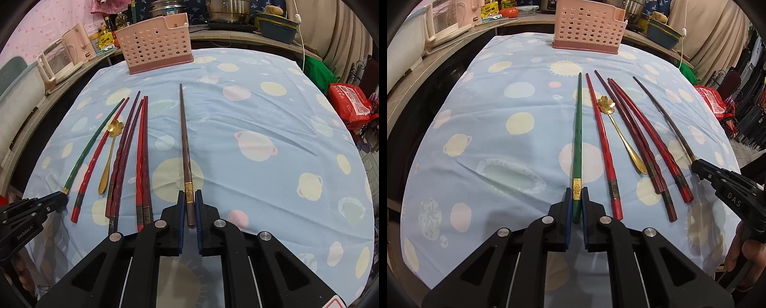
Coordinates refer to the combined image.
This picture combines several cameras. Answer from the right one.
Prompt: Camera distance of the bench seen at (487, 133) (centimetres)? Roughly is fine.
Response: 15 cm

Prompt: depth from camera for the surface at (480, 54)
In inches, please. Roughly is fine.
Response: 11 in

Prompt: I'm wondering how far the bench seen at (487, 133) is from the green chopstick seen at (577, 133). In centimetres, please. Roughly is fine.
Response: 11 cm

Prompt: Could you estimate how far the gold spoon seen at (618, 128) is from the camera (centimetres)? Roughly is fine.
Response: 18 cm

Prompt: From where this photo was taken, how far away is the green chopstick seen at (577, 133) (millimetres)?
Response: 164 mm

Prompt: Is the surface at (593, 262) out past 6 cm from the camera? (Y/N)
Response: Y

